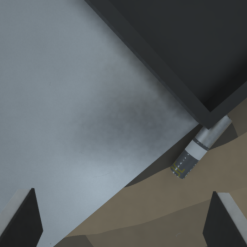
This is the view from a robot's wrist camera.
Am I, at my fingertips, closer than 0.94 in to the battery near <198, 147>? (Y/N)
N
